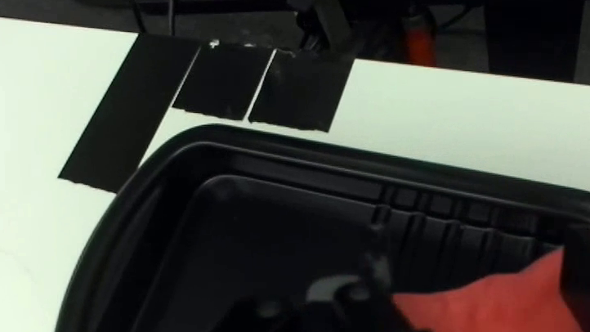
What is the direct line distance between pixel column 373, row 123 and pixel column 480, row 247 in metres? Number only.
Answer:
0.089
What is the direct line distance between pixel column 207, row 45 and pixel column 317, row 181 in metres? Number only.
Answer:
0.135
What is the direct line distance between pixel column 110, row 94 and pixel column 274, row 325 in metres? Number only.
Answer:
0.307
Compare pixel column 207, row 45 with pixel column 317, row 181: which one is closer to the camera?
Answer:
pixel column 317, row 181
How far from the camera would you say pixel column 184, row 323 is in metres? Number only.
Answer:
0.298
